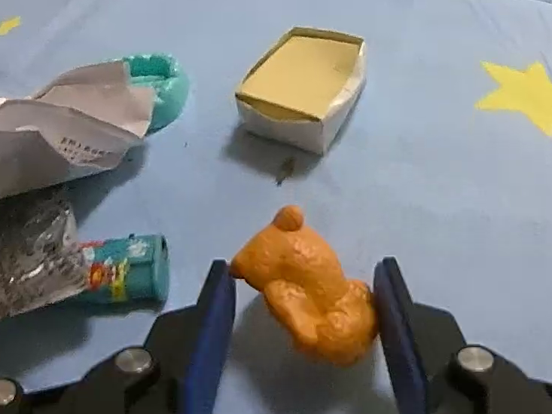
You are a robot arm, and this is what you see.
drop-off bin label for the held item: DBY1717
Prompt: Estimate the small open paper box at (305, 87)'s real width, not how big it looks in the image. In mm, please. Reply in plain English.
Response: The small open paper box at (305, 87) is approximately 43 mm in width.

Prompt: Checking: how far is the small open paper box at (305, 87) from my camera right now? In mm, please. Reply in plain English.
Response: The camera sees the small open paper box at (305, 87) at a depth of 172 mm.

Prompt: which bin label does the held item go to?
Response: DBY1717

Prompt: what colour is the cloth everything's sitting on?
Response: The cloth is light blue.

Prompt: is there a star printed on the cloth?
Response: Yes, there is.

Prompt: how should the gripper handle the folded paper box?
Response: Gently, so it doesn't crush.

